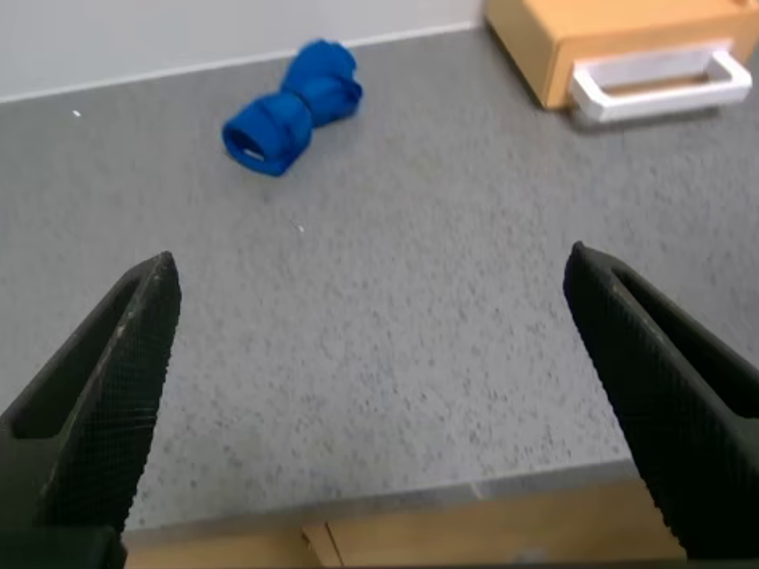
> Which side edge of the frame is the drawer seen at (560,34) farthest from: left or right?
Left
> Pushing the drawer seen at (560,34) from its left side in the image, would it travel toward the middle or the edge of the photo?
The edge
